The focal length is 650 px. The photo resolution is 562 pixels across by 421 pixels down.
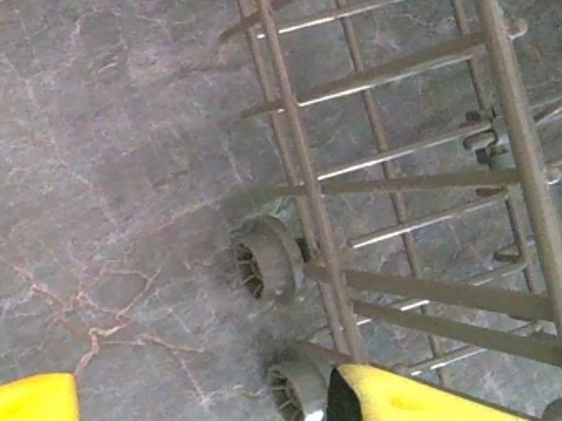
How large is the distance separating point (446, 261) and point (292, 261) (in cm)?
10.8

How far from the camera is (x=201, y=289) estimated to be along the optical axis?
0.879ft

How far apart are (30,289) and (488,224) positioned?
0.22m

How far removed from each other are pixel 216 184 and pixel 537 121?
0.582ft

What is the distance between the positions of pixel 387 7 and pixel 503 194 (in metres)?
0.11

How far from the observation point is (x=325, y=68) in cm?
29.9

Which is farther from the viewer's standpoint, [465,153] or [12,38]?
[465,153]

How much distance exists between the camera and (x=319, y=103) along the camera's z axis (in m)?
0.30

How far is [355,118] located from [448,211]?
6.4 cm

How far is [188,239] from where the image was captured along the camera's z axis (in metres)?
0.27

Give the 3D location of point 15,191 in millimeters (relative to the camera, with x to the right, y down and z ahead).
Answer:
(-99, -7, 234)

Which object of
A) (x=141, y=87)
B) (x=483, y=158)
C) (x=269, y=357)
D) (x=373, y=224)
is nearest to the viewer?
(x=141, y=87)

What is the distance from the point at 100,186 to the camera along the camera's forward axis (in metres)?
0.25

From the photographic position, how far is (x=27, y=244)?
236mm

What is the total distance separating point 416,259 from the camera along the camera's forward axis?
31.9cm

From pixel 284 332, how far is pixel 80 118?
124 mm

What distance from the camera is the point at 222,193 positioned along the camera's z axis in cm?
27.4

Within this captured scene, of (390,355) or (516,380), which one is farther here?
(516,380)

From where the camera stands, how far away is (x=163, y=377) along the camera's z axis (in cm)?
26.0

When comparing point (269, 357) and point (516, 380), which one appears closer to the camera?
point (269, 357)

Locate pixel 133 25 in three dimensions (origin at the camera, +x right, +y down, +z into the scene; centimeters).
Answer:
(-6.0, -7.5, 25.7)

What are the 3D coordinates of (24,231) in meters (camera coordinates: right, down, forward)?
(-0.096, 0.008, 0.235)

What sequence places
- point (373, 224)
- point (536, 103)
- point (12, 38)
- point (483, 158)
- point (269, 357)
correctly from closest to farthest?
point (12, 38) < point (269, 357) < point (373, 224) < point (483, 158) < point (536, 103)
